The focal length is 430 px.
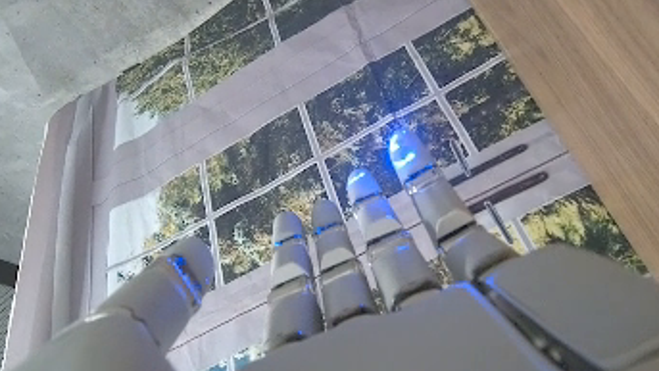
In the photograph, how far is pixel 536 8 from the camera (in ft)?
1.524

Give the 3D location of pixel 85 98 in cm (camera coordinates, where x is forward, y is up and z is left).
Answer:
(100.2, 17.8, 55.4)

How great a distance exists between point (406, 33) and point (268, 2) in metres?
0.344

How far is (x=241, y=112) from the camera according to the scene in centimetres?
77.2

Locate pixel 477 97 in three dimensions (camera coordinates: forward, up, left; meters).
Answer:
(0.606, 0.112, -0.208)

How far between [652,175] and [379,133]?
0.346 m

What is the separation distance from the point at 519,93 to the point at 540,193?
5.66 inches

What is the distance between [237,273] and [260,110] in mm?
275

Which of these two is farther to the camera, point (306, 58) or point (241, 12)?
point (241, 12)

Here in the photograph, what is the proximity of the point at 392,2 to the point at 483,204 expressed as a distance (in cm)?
39.5

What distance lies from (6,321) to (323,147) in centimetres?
130.2

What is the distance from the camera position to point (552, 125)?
1.748 ft

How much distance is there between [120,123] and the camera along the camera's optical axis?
906mm

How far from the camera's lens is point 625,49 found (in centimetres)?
34.2

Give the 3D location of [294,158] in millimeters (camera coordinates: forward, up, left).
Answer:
(677, 37, 53)

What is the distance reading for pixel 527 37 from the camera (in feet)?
1.683

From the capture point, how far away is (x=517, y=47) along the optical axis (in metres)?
0.550

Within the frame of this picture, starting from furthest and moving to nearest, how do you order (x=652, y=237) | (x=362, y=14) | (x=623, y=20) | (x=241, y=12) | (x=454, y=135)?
1. (x=241, y=12)
2. (x=362, y=14)
3. (x=454, y=135)
4. (x=652, y=237)
5. (x=623, y=20)

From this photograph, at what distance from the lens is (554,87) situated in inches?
19.29

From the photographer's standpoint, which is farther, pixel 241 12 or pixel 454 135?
pixel 241 12

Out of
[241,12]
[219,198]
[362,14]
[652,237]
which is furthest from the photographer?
[241,12]

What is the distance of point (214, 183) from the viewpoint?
2.355 ft

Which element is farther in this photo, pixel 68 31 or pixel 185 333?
pixel 68 31
